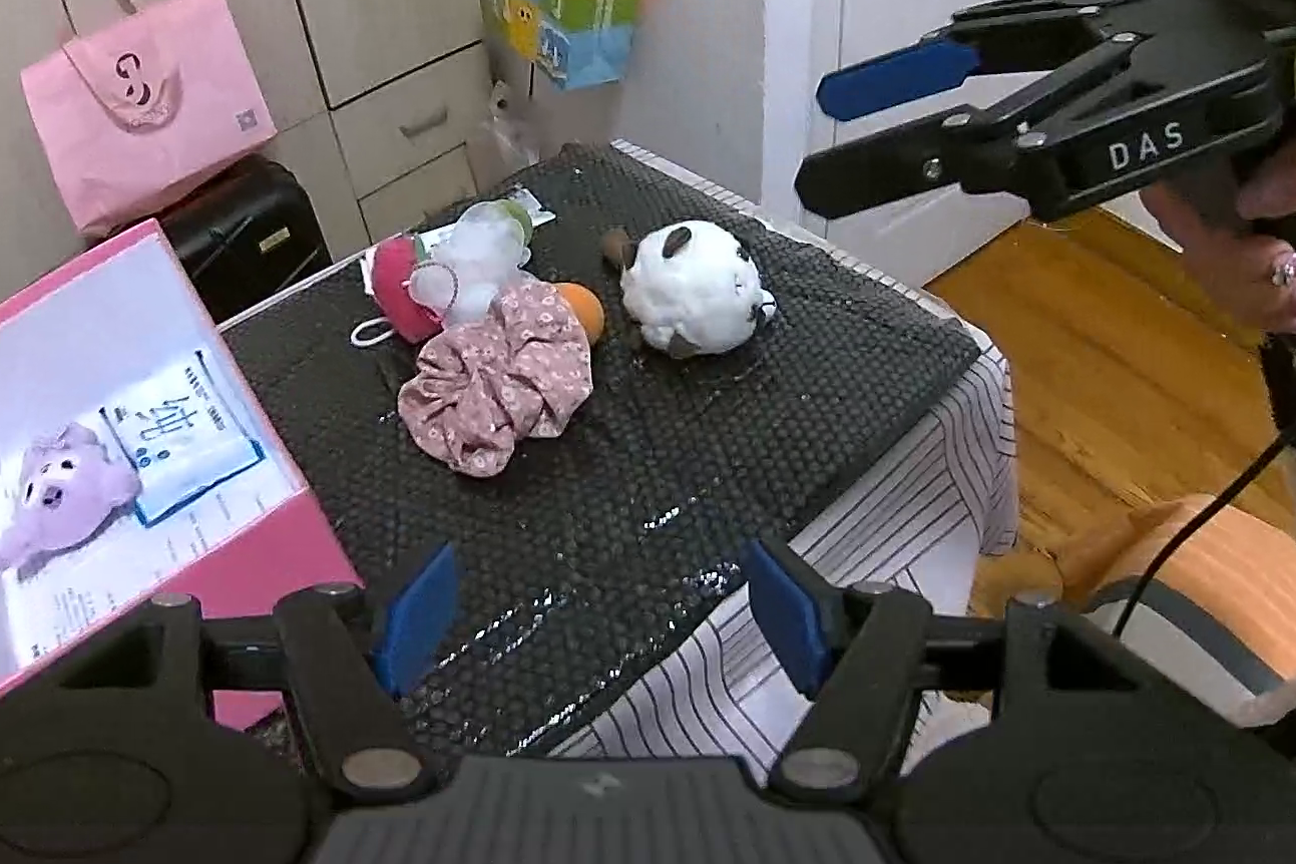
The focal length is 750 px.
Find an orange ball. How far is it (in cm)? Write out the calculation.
Position in the image: (582, 311)
Opposite edges: (567, 281), (604, 333)
Span in pixels = sqrt((604 - 567)^2 + (333 - 281)^2) = 64 px
Actual span: about 3.6 cm
Distance from the camera = focal length * actual span / span in pixels = 750 * 3.6 / 64 = 42.2 cm
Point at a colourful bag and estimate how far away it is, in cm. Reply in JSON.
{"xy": [572, 0], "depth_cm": 90.3}
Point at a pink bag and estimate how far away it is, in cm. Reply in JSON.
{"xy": [146, 110], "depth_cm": 82.2}
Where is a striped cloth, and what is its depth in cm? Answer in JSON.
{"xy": [908, 521], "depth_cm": 37.8}
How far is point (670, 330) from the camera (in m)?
0.410
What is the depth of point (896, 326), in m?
0.427
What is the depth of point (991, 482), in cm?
42.5
